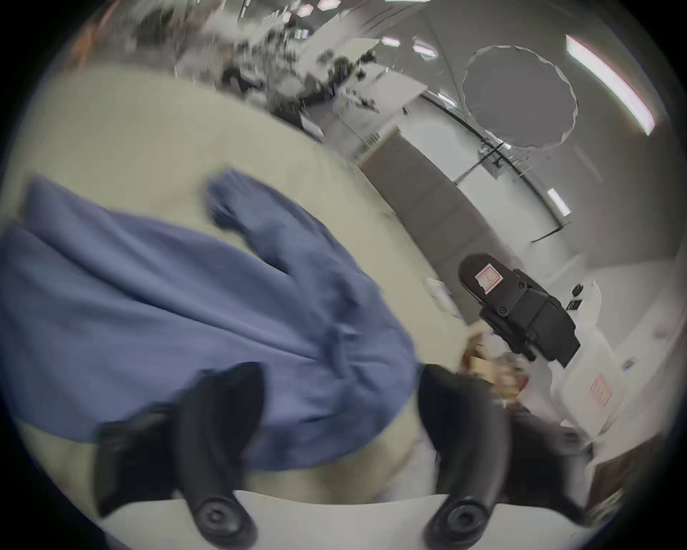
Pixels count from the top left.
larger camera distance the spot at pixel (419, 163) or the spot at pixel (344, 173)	the spot at pixel (419, 163)
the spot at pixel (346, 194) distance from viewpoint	64.8 centimeters
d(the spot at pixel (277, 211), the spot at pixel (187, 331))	22.6 centimeters
